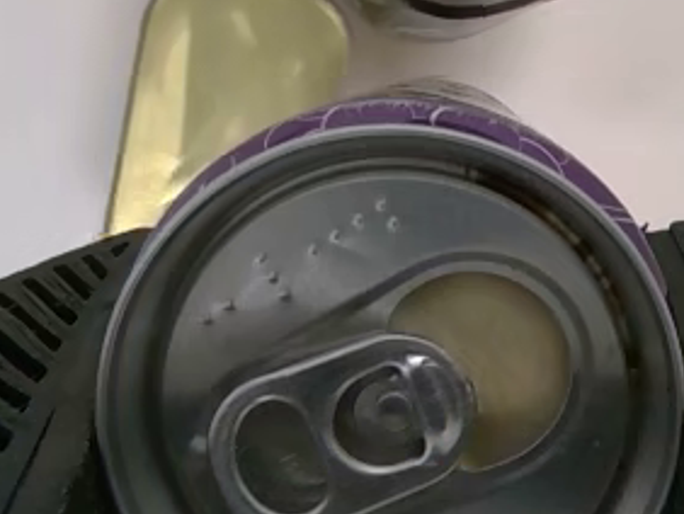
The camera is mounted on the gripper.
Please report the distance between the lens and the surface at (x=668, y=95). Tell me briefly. About 12.2 in.
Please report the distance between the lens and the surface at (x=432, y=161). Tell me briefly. About 3.6 in.
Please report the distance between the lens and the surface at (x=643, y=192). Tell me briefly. About 12.3 in.
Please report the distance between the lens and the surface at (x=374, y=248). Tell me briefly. About 3.6 in.
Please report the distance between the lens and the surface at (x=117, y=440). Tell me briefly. About 3.7 in.
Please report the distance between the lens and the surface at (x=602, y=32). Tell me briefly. About 12.0 in.
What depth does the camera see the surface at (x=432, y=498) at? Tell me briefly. Depth: 3.6 in.
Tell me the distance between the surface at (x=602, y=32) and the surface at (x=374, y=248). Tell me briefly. Straight line: 9.5 in.
